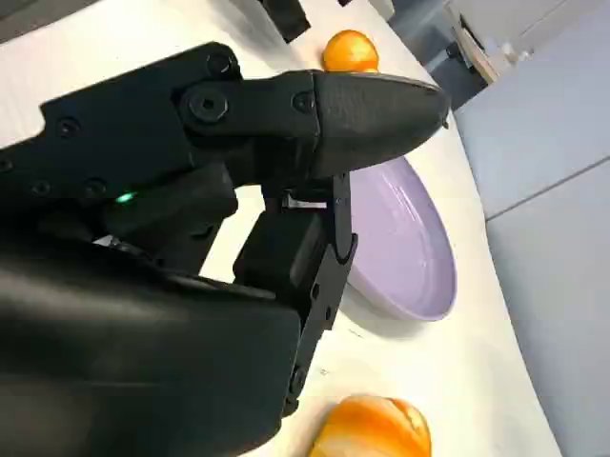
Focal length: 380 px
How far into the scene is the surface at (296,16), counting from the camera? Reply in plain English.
Seen from the camera, the surface at (296,16) lies at a depth of 0.320 metres.
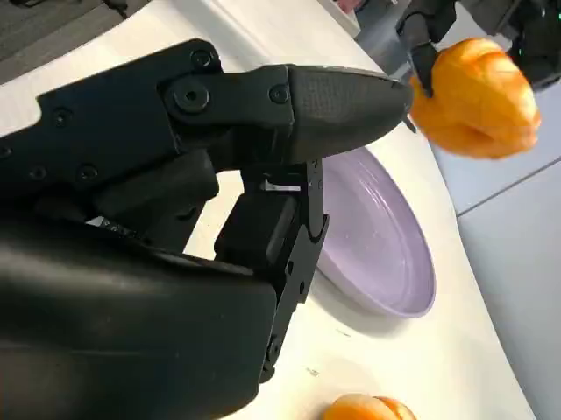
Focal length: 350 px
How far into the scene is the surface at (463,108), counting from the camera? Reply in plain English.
Seen from the camera, the surface at (463,108) lies at a depth of 0.210 metres.
